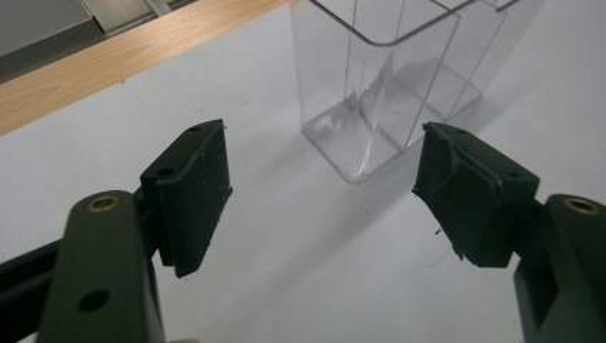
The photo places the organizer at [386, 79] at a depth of thirteen centimetres.
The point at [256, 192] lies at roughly nineteen centimetres from the camera.
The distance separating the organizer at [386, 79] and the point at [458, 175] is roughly six centimetres.
